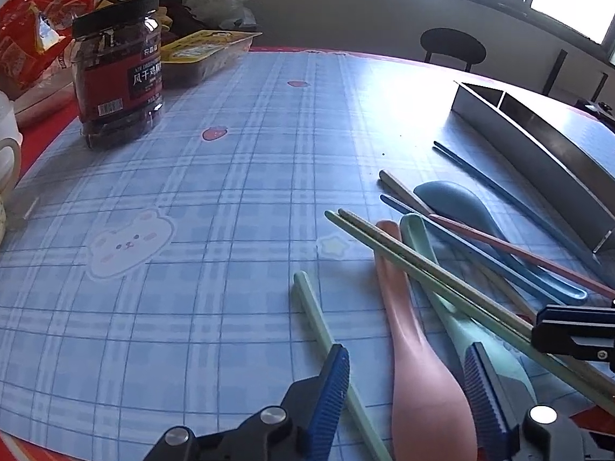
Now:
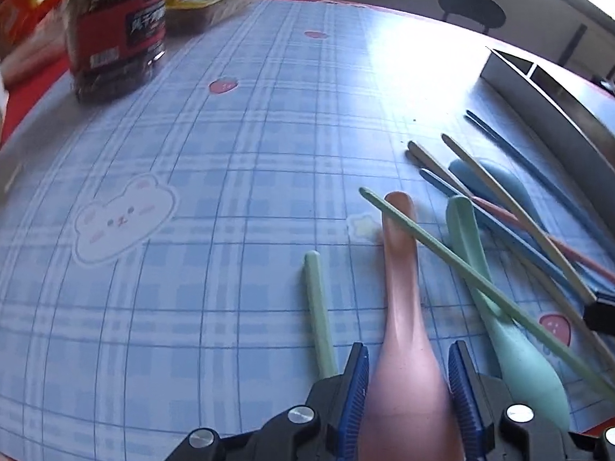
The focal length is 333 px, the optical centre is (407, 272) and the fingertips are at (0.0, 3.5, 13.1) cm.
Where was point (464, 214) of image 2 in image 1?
[415, 229]
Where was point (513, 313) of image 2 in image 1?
[472, 314]
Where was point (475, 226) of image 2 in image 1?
[427, 239]
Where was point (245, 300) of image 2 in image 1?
[229, 306]
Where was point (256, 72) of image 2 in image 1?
[244, 121]
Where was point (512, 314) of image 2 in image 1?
[471, 314]
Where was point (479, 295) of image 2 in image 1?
[436, 297]
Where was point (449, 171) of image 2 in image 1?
[414, 195]
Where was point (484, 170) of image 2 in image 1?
[446, 192]
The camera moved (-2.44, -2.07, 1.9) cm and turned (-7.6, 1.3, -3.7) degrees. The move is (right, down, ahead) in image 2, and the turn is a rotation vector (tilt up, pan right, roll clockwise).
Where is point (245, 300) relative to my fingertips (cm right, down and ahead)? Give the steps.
In image 1: (229, 306)
Lens distortion: significant, but it mostly cancels in the depth
Without the rotation = (229, 306) rotated by (7.6, -1.3, 3.7) degrees = (219, 250)
Shift in y = 250 - 300 = -50 px
Pixels from centre = 250 - 272 = -22 px
Depth = (focal length * move down - pixels from centre * move ahead) / shift = (333 * (-2.07) - (-22) * 1.9) / (-50) = (-689.31 - (-41.8)) / (-50) = -647.51 / (-50) = 13.0 cm
Right of the camera ~ -7.0 cm
Down from the camera ~ 1.2 cm
Offset = (right, down, depth) - fingertips = (-7.0, 1.2, 13.0) - (0.0, 3.5, 13.1) = (-7.0, -2.3, -0.1) cm
Between the fingers? no
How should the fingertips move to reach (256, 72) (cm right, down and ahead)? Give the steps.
In image 1: (244, 121)
Lens distortion: significant, but it mostly cancels in the depth
Without the rotation = (244, 121) rotated by (7.6, -1.3, 3.7) degrees = (234, 50)
Shift in x = 234 - 256 = -22 px
Pixels from centre = 234 - 407 = -173 px
Depth = (focal length * move right - pixels from centre * move ahead) / shift = (333 * (-2.44) - (-173) * 1.9) / (-22) = (-812.52 - (-328.7)) / (-22) = -483.82 / (-22) = 22.0 cm
Right of the camera ~ -12.6 cm
Down from the camera ~ -16.7 cm
Offset = (right, down, depth) - fingertips = (-12.6, -16.7, 22.0) - (0.0, 3.5, 13.1) = (-12.6, -20.2, 8.9) cm
Between the fingers? no
